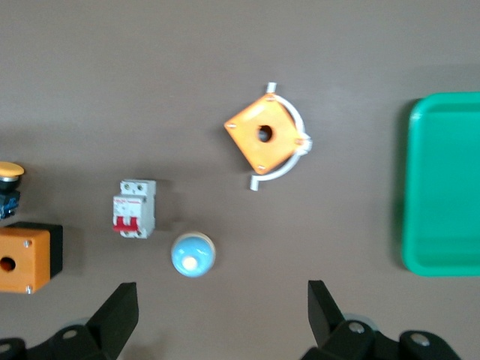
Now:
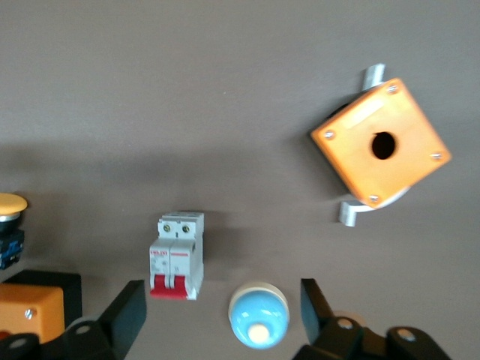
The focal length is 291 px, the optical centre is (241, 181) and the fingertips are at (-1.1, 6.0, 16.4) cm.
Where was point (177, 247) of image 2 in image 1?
[132, 197]
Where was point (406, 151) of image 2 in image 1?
[279, 137]
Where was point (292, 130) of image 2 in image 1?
[216, 123]
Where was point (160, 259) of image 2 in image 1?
[121, 205]
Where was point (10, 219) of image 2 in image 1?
[10, 180]
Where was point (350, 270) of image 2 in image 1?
[257, 223]
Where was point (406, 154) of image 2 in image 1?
[279, 140]
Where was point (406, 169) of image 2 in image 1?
[279, 149]
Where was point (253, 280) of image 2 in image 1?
[189, 229]
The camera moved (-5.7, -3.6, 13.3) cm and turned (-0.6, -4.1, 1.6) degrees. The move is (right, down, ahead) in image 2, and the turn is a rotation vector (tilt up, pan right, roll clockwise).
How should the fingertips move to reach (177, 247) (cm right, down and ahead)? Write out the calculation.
Match in image 1: (132, 197)
Lens distortion: small
With the camera's turn undone = (132, 197) rotated by (0.6, 4.1, -1.6) degrees = (156, 196)
Disparity in y = 196 - 247 = -51 px
Pixels from centre = 196 - 181 = 15 px
Depth = (focal length * move down - pixels from centre * move ahead) / disparity = (291 * (-3.6) - 15 * 13.3) / (-51) = (-1047.6 - 199.5) / (-51) = -1247.1 / (-51) = 24.5 cm
Right of the camera = (x - centre x) * depth / focal length = (177 - 241) * 24.5 / 291 = -5.4 cm
Down from the camera = (y - centre y) * depth / focal length = (247 - 181) * 24.5 / 291 = 5.6 cm
From the fingertips = (right, down, depth) - fingertips = (-5.4, 5.6, 24.5) - (-1.1, 6.0, 16.4) = (-4.3, -0.4, 8.1) cm
If I closed now, would that point be between the fingertips? no
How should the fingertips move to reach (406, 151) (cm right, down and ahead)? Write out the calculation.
Match in image 1: (279, 137)
Lens distortion: small
With the camera's turn undone = (279, 137) rotated by (0.6, 4.1, -1.6) degrees = (299, 132)
Disparity in x = 299 - 406 = -107 px
Pixels from centre = 299 - 241 = 58 px
Depth = (focal length * move right - pixels from centre * move ahead) / disparity = (291 * (-5.7) - 58 * 13.3) / (-107) = (-1658.7 - 771.4) / (-107) = -2430.1 / (-107) = 22.7 cm
Right of the camera = (x - centre x) * depth / focal length = (406 - 241) * 22.7 / 291 = 12.9 cm
Down from the camera = (y - centre y) * depth / focal length = (151 - 181) * 22.7 / 291 = -2.3 cm
From the fingertips = (right, down, depth) - fingertips = (12.9, -2.3, 22.7) - (-1.1, 6.0, 16.4) = (14.0, -8.3, 6.3) cm
If I closed now, would that point be between the fingertips? no
